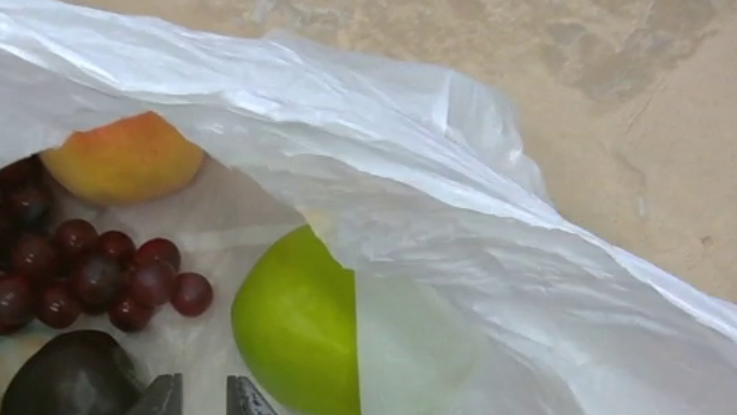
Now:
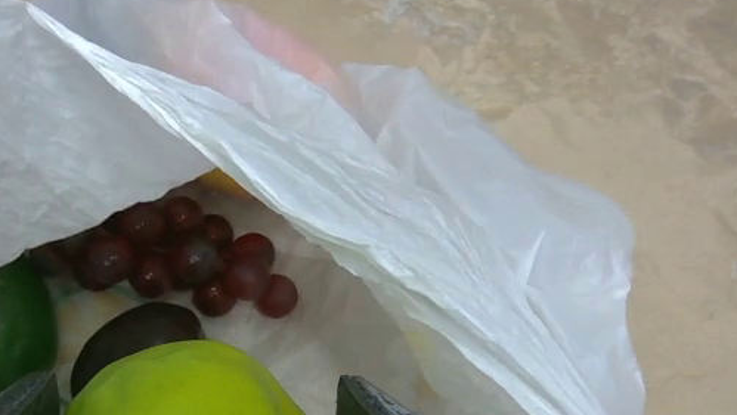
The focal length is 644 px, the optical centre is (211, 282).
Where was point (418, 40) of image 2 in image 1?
[292, 33]
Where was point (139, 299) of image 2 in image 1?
[53, 332]
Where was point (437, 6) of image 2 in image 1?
out of view
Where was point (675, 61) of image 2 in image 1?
[549, 6]
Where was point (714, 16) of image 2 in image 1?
out of view
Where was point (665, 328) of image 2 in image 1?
hidden
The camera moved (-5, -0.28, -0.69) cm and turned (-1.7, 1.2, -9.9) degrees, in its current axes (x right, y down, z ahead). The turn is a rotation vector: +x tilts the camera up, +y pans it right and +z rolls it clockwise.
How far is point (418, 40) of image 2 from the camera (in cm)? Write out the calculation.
Match in image 1: (292, 33)
Lens distortion: small
Corrected for the turn = (292, 33) rotated by (1.7, -1.2, 9.9) degrees = (323, 28)
Shift in x = 323 - 418 = -95 px
Pixels from centre = 323 - 211 = 112 px
Depth = (focal length × move right - pixels from centre × move ahead) / shift = (644 × (-5) - 112 × (-0.69)) / (-95) = (-3220 - (-77.28)) / (-95) = -3142.72 / (-95) = 33.1 cm
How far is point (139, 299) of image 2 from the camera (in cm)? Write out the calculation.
Match in image 1: (53, 332)
Lens distortion: small
Corrected for the turn = (53, 332) rotated by (1.7, -1.2, 9.9) degrees = (34, 284)
Shift in x = 34 - 139 = -105 px
Pixels from centre = 34 - 211 = -177 px
Depth = (focal length × move right - pixels from centre × move ahead) / shift = (644 × (-5) - (-177) × (-0.69)) / (-105) = (-3220 - 122.13) / (-105) = -3342.13 / (-105) = 31.8 cm
